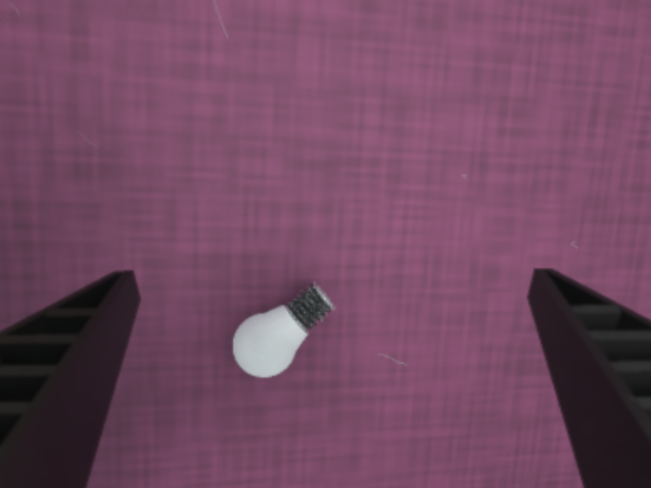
farther from camera: pixel (109, 141) or pixel (554, 203)?
pixel (554, 203)
Quick one: depth of pixel (390, 250)? I need it in centimetres.
27.9
What is the depth value of the bulb near (279, 332)? I need it in centimetres.
25.2
Please tell me the depth of pixel (465, 29) as seen from the camera. I need it in centimetres.
26.3
Could you estimate how far pixel (547, 9) is from the camera? I need it in centimetres.
26.8
